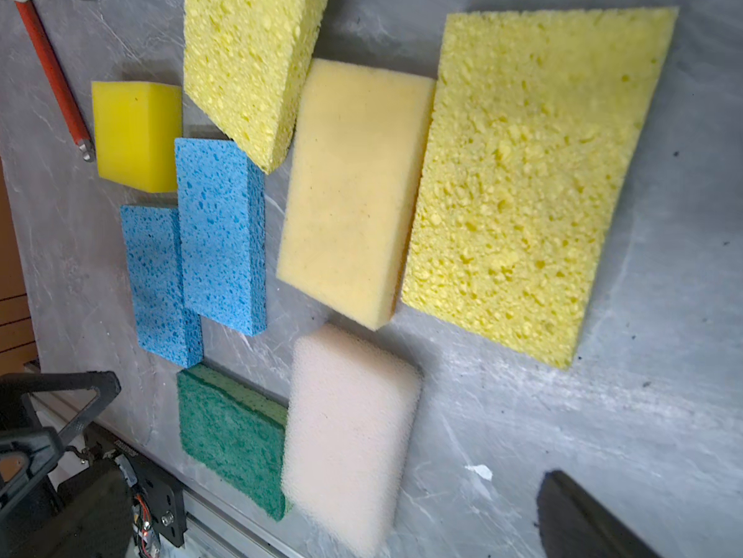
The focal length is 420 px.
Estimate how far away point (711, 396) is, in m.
0.15
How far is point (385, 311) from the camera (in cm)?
21.5
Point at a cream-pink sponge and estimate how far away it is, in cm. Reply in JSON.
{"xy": [353, 389], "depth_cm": 22.3}
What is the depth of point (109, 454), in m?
0.47
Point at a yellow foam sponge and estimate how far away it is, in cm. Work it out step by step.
Pixel: (548, 81)
Edges: (429, 130), (620, 188)
Span in the image = √((620 − 429)² + (188 − 130)²) = 200 px
Physical span ≈ 7.4 cm
Distance = focal length × physical span / span in the image = 420 × 7.4 / 200 = 15.5 cm
